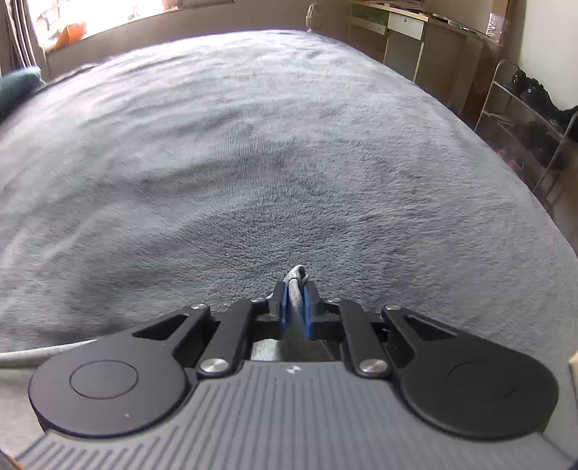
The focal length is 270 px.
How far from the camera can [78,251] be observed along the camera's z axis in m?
0.18

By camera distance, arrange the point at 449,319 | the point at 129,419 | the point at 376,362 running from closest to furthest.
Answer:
the point at 129,419 < the point at 376,362 < the point at 449,319

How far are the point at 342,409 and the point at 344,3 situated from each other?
6.278 ft

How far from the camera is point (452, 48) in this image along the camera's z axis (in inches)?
33.25

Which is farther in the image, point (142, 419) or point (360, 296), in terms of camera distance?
point (360, 296)

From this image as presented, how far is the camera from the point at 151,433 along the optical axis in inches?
1.30

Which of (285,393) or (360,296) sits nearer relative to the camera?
(285,393)

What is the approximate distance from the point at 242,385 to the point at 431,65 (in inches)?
55.16

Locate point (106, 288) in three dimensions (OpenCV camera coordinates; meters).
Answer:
(-0.143, 0.043, 0.165)

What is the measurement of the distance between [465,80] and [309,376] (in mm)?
1480

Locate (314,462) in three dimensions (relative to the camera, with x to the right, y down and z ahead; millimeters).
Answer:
(3, 39, 33)

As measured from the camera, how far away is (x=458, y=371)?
4.8cm

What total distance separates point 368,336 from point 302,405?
3.4 cm

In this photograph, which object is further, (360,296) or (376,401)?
(360,296)

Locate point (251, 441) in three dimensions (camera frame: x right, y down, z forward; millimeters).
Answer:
(-7, 35, 35)

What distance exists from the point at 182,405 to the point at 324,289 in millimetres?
143

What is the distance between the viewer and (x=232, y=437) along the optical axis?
0.04 meters

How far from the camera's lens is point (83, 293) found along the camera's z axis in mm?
159

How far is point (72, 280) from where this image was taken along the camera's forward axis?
0.16m

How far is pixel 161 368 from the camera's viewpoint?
0.05 metres

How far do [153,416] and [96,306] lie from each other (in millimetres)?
171

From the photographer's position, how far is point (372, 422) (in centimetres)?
3.8

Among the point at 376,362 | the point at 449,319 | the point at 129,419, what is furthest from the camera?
the point at 449,319
